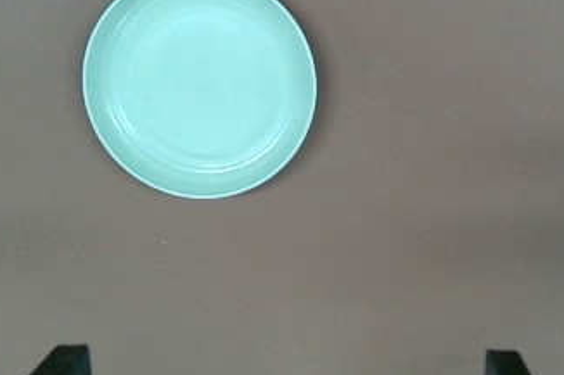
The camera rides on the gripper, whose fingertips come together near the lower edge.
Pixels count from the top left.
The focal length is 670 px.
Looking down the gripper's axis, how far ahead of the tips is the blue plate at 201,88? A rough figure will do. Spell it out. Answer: Forty-three centimetres.
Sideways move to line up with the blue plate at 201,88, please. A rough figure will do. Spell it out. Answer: Left: eleven centimetres.
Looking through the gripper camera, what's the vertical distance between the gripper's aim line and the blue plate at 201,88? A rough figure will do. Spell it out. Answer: Up: four centimetres.
